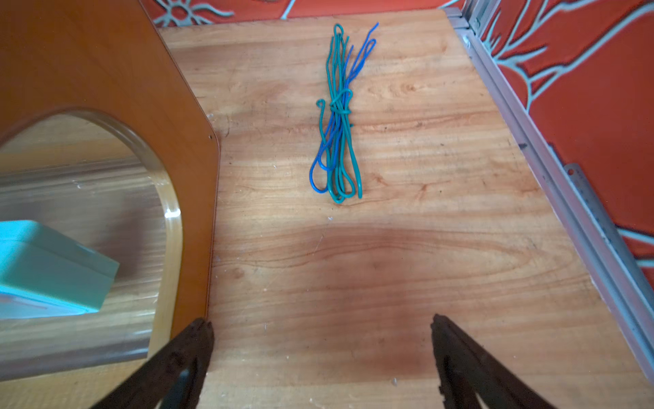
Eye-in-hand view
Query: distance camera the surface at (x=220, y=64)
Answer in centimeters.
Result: It's about 29.7 cm away.
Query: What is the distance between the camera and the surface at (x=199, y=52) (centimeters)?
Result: It's about 30.9 cm away.
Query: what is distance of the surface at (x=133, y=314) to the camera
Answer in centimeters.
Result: It's 16.5 cm away.
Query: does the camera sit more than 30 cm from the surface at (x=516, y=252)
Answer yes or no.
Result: no
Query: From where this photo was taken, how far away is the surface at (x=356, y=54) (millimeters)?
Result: It's about 295 mm away.
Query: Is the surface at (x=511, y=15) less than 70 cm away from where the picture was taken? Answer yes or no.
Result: yes
